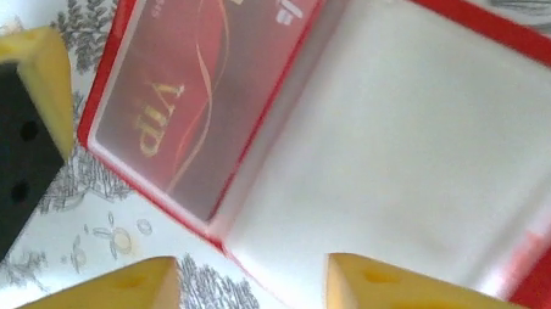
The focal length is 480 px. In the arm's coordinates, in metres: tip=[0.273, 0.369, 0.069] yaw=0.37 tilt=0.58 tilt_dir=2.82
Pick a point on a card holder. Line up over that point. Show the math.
Card holder: at (427, 170)
Spot straight below the gripper: (337, 197)
Gap right in the image ~ 0.026 m
Gap up in the image ~ 0.010 m
Image right, in the arm's axes = (cos(yaw), sin(yaw)) = (cos(0.37), sin(0.37)) = (0.932, 0.362)
Image up, in the arm's axes = (-sin(yaw), cos(yaw)) = (-0.362, 0.932)
Move = gap right * image right + gap up * image up = 0.026 * (0.932, 0.362) + 0.010 * (-0.362, 0.932) = (0.021, 0.019) m
Target = tip + move = (0.273, 0.369) + (0.021, 0.019) = (0.294, 0.388) m
Distance to move = sqrt(0.021**2 + 0.019**2) = 0.028 m
Lined up before the move (within 0.02 m)? 0.028 >= 0.02, so no
